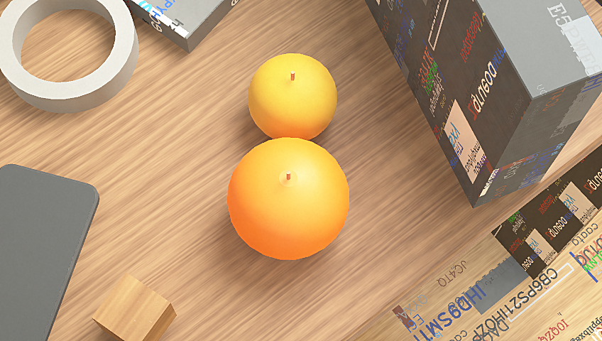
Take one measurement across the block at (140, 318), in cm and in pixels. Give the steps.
Real size ~ 4.6 cm
Edges: (108, 295), (162, 334)
Apparent size = sqrt((162 - 108)**2 + (334 - 295)**2) = 67 px
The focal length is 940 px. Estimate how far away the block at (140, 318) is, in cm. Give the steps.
Depth = focal length * real size / apparent size = 940 * 4.6 / 67 = 64.5 cm
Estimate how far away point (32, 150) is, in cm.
68.7
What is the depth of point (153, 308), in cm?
60.8
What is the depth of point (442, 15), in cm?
58.9
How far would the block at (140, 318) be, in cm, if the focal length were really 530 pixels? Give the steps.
Depth = focal length * real size / apparent size = 530 * 4.6 / 67 = 36.4 cm
